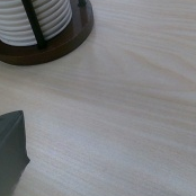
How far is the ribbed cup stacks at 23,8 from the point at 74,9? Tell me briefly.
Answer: Roughly 6.4 cm in a straight line.
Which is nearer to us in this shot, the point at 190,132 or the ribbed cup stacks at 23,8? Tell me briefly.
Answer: The point at 190,132 is closer.
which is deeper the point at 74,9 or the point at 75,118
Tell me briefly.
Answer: The point at 74,9 is deeper.
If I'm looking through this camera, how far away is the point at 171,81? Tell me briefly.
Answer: It's 17.9 cm away.
